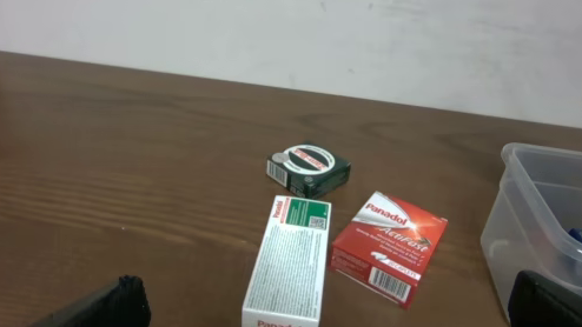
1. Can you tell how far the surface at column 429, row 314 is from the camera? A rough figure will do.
0.28 m
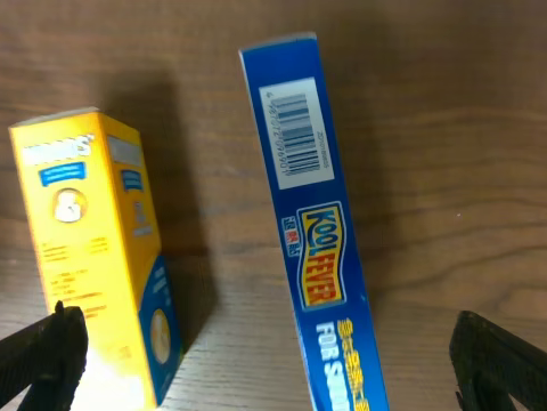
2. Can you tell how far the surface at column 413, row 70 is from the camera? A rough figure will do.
0.22 m
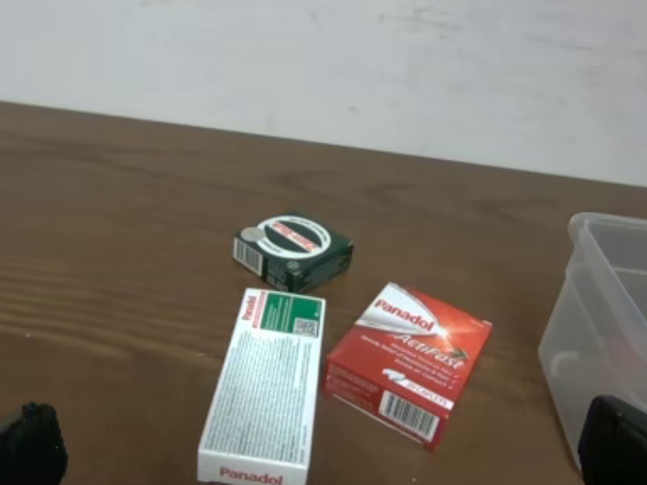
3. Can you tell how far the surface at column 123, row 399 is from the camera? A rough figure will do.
0.29 m
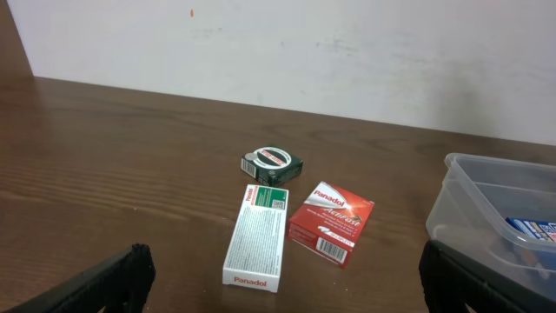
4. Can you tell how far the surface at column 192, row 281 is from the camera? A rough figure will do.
0.25 m
